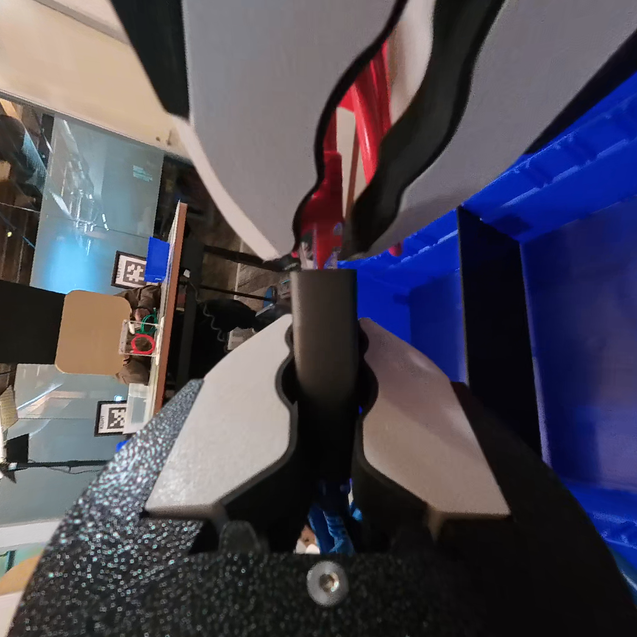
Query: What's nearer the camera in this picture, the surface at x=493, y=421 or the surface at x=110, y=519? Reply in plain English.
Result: The nearer to the camera, of the surface at x=493, y=421 and the surface at x=110, y=519, is the surface at x=110, y=519.
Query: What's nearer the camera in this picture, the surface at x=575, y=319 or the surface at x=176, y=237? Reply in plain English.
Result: The nearer to the camera, of the surface at x=575, y=319 and the surface at x=176, y=237, is the surface at x=575, y=319.
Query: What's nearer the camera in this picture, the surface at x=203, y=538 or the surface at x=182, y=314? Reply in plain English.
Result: The nearer to the camera, of the surface at x=203, y=538 and the surface at x=182, y=314, is the surface at x=203, y=538.
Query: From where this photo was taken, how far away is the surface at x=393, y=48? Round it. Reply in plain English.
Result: In camera coordinates, the surface at x=393, y=48 has a depth of 10 centimeters.
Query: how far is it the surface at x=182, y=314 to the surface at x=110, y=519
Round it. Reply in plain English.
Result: The straight-line distance between the surface at x=182, y=314 and the surface at x=110, y=519 is 175 centimeters.
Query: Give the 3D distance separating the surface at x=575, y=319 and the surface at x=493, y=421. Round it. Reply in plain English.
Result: The 3D distance between the surface at x=575, y=319 and the surface at x=493, y=421 comes to 21 centimeters.
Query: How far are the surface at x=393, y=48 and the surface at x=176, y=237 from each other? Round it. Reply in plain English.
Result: From the surface at x=393, y=48 to the surface at x=176, y=237 it is 166 centimeters.
